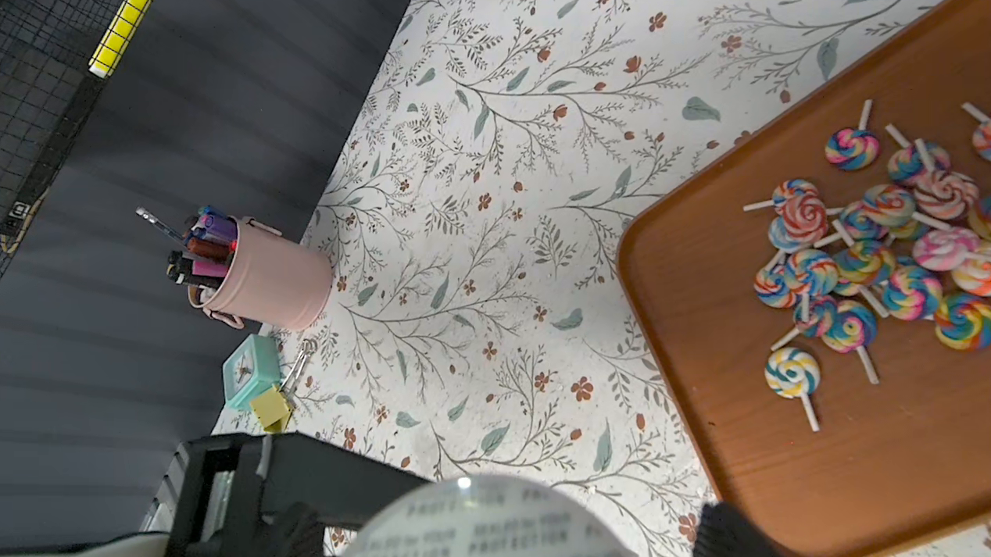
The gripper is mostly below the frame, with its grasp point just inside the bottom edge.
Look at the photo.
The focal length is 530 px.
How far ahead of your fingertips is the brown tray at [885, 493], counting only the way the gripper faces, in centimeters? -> 12cm
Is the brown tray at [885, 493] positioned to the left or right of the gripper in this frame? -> Right
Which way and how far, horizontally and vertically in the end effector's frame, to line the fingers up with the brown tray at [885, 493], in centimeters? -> 18cm right, 13cm down
